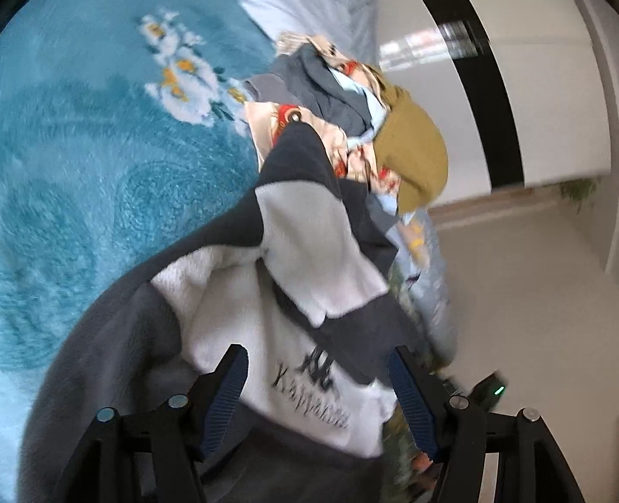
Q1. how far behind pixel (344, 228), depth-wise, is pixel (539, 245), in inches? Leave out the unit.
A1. 73.9

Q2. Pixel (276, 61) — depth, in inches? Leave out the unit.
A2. 12.7

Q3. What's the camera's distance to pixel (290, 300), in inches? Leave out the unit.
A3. 8.7

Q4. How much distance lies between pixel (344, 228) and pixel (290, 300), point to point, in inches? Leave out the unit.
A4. 3.4

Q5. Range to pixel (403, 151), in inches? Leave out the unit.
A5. 15.6

